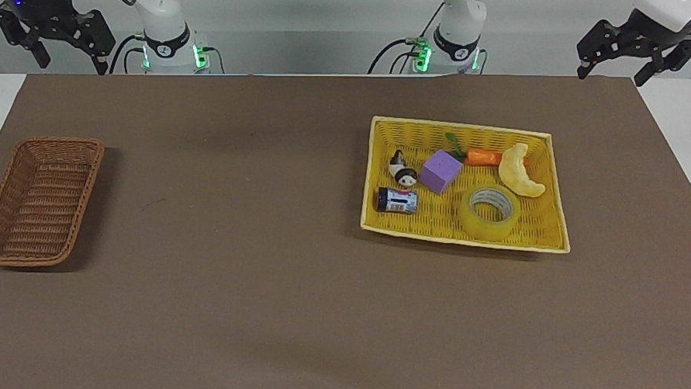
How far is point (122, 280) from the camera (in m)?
0.912
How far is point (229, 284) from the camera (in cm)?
90.9
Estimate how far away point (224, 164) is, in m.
1.078
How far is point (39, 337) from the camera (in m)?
0.846
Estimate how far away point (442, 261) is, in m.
0.943
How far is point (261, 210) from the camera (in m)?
1.009
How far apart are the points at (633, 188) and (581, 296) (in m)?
0.319
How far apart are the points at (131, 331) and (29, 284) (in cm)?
22.7
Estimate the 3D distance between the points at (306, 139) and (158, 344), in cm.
54.1
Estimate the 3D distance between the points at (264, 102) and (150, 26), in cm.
36.9
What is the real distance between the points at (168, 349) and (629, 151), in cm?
109.8
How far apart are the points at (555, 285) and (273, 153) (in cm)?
64.0
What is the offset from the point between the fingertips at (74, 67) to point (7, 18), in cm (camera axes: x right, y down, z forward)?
-5.7, -5.1, -7.2
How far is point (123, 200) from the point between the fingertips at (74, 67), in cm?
37.8
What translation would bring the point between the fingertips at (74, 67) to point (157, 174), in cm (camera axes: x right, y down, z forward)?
1.8, 16.9, 34.5
